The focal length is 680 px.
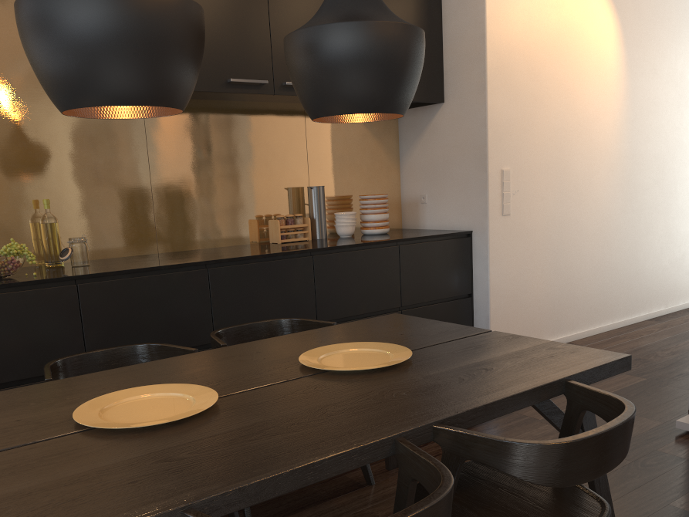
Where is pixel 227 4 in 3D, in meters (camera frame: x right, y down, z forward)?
(-0.60, -1.31, 3.67)

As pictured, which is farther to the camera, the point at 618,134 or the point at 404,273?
the point at 618,134

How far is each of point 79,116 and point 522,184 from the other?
3407mm

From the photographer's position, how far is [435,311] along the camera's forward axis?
437cm

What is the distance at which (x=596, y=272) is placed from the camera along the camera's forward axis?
5157 mm

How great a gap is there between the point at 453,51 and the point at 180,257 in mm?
2232

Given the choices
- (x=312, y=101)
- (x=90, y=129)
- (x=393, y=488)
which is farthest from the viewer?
(x=90, y=129)

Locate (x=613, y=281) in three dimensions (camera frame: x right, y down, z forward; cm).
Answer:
(210, 18, 529)

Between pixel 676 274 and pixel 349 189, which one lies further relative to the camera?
pixel 676 274

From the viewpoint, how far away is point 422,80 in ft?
14.8

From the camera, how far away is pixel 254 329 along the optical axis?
9.45 ft

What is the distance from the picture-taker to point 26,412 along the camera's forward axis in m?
1.77

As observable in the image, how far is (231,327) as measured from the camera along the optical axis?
2.81 m

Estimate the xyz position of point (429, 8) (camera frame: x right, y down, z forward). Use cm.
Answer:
(54, -159, 450)

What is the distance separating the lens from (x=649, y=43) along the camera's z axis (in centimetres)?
536

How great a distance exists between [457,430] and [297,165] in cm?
325

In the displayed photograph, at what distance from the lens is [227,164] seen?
4236 millimetres

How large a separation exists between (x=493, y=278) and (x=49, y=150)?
8.95 feet

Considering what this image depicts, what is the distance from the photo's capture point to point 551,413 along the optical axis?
1.90m

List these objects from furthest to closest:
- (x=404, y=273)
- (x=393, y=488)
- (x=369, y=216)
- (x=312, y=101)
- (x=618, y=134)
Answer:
(x=618, y=134) > (x=369, y=216) > (x=404, y=273) > (x=393, y=488) > (x=312, y=101)

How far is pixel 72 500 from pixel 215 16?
9.66 feet

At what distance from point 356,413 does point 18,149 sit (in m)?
2.71

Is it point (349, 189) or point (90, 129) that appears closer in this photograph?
point (90, 129)
